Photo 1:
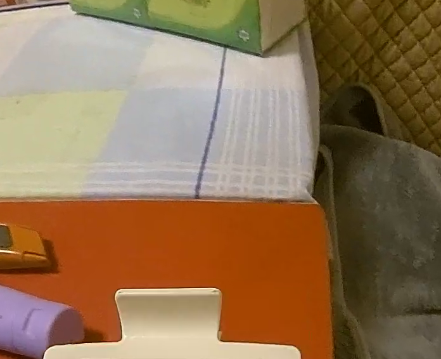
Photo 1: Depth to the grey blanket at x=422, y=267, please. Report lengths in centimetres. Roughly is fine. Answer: 52cm
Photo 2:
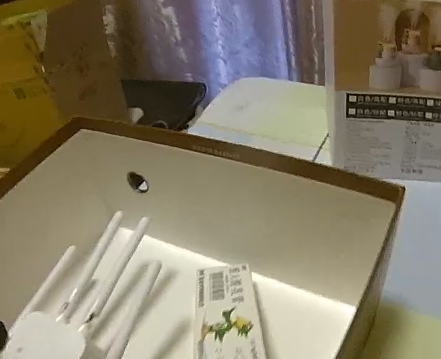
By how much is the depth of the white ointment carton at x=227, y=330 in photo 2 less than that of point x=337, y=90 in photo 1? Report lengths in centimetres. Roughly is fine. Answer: 37cm
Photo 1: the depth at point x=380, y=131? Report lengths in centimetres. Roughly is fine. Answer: 59cm
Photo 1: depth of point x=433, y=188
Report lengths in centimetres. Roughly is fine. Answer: 51cm
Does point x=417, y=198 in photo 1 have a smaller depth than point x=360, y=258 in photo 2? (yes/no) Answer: No
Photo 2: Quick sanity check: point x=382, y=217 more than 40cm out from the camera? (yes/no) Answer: No
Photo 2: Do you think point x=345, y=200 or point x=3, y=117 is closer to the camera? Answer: Point x=345, y=200
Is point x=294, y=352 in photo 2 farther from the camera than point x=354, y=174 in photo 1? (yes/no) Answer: No
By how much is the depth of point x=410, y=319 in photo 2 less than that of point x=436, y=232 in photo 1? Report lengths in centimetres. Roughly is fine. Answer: 19cm
